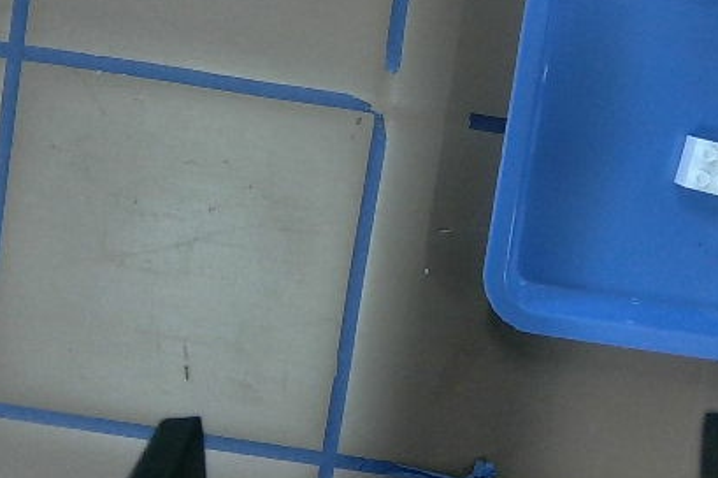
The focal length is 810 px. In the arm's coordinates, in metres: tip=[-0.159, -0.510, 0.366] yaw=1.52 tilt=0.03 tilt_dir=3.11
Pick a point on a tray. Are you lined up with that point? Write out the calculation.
Tray: at (673, 27)
Going straight down, the gripper lands at: (414, 176)
Gap right in the image ≈ 0.166 m
Gap up in the image ≈ 0.095 m
Image right, in the arm's axes = (cos(yaw), sin(yaw)) = (cos(1.52), sin(1.52)) = (0.051, 0.999)
Image up, in the arm's axes = (-sin(yaw), cos(yaw)) = (-0.999, 0.051)
Move = gap right × image right + gap up × image up = 0.166 × (0.051, 0.999) + 0.095 × (-0.999, 0.051) = (-0.086, 0.171) m
New position = tip + move = (-0.159, -0.510) + (-0.086, 0.171) = (-0.245, -0.339) m
Length of the move = √((-0.086)² + 0.171²) = 0.191 m
Lined up (within 0.02 m)? 0.191 ≥ 0.02, so no
